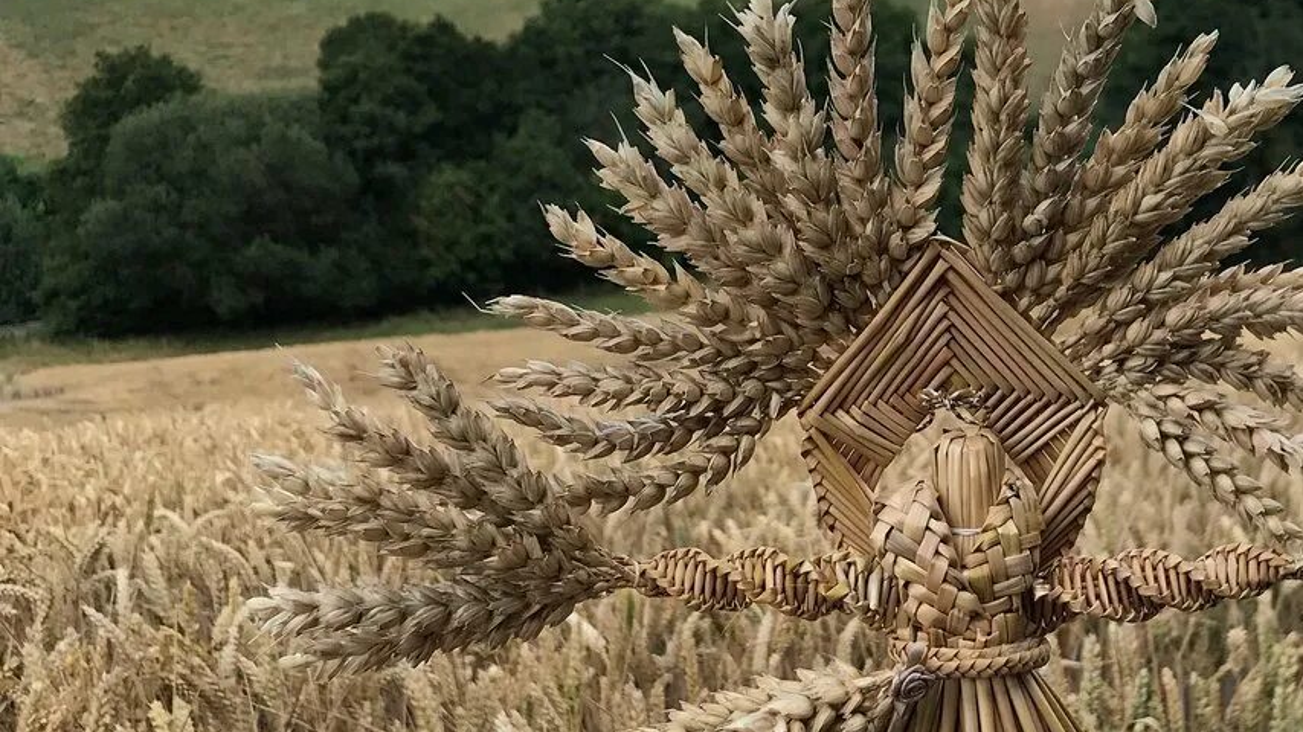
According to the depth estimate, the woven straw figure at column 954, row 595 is sixty-four centimetres from the camera.
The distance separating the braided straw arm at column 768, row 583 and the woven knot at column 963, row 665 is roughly seven centimetres.
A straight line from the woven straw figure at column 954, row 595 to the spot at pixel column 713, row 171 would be fifteen centimetres long.
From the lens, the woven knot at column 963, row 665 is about sixty-four centimetres away.
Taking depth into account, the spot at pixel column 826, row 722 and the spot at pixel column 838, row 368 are eleven centimetres apart.
